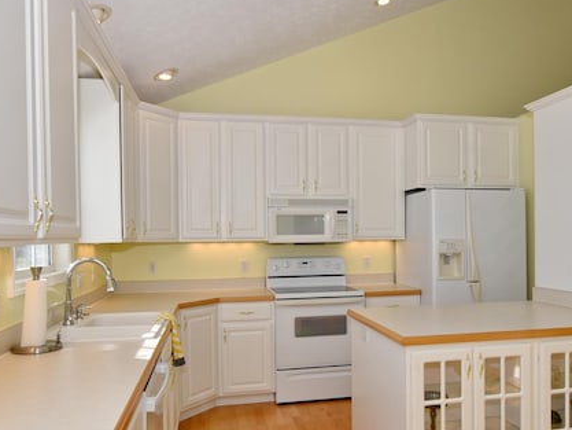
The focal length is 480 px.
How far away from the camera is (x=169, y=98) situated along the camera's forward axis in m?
4.18

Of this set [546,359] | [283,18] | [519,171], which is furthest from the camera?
[519,171]

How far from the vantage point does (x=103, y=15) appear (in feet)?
8.23

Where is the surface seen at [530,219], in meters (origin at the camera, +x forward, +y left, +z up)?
(4.02, -2.11, -0.04)

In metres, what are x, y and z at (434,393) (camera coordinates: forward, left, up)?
(2.16, -0.69, -0.83)

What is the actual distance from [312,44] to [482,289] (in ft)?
8.33

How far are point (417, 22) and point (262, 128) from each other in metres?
1.88

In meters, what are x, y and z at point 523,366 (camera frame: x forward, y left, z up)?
(2.20, -1.14, -0.72)

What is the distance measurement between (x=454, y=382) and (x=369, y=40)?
10.9ft

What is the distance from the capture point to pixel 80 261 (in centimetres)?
233

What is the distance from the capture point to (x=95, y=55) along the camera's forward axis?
215 centimetres

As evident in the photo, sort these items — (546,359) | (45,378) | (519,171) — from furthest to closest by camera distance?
(519,171)
(546,359)
(45,378)

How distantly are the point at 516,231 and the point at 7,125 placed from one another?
12.1 ft

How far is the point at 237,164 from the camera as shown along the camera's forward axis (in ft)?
13.0

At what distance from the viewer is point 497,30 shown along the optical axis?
4619 mm

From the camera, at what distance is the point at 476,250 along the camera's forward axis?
3.76m

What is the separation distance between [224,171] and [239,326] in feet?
4.09

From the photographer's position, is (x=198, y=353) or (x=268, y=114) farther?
(x=268, y=114)

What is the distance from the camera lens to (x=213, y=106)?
4249 millimetres

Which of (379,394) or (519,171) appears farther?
(519,171)

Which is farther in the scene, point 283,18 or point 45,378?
point 283,18

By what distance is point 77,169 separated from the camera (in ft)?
5.93

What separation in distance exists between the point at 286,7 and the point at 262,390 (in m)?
2.79
